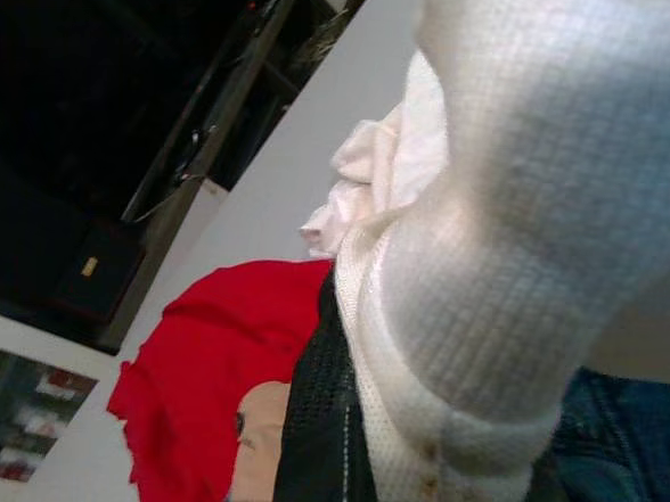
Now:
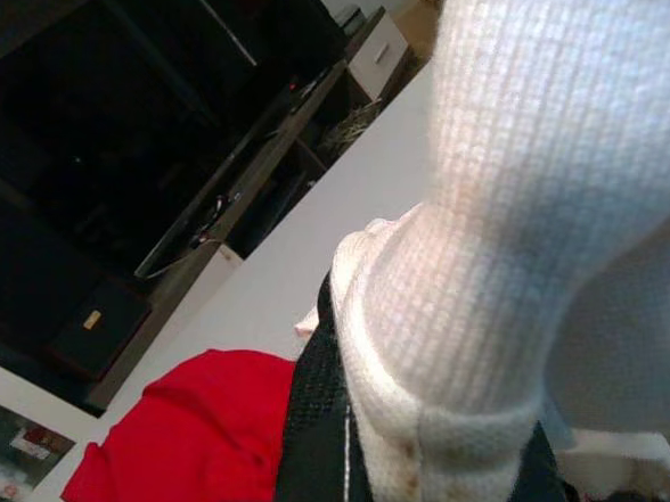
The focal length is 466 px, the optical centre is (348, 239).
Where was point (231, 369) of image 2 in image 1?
[243, 279]
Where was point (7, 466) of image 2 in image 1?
[38, 408]
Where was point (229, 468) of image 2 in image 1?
[259, 359]
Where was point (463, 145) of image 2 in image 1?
moved
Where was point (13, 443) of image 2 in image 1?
[38, 388]
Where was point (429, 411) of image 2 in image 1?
moved
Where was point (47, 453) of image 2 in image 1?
[73, 393]
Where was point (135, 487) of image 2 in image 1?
[173, 391]
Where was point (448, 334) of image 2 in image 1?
moved
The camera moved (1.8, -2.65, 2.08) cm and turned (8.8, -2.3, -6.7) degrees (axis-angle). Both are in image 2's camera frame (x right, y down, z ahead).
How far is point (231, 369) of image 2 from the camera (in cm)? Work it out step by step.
Same point in image 1: (243, 279)
Lens distortion: small
With the camera's turn undone = (243, 279) rotated by (-8.8, 2.3, 6.7) degrees = (252, 340)
Parallax in y = 340 - 369 = -29 px
Pixels from centre = 340 - 239 = 101 px
Depth = (focal length * move down - pixels from centre * move ahead) / parallax = (466 * (-2.65) - 101 * 2.08) / (-29) = (-1234.9 - 210.08) / (-29) = -1444.98 / (-29) = 49.8 cm
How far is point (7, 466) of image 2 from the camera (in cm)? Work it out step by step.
Same point in image 1: (38, 408)
Lens distortion: small
With the camera's turn undone = (38, 408) rotated by (-8.8, 2.3, 6.7) degrees = (23, 449)
Parallax in y = 449 - 466 = -17 px
Pixels from centre = 449 - 239 = 210 px
Depth = (focal length * move down - pixels from centre * move ahead) / parallax = (466 * (-2.65) - 210 * 2.08) / (-17) = (-1234.9 - 436.8) / (-17) = -1671.7 / (-17) = 98.3 cm
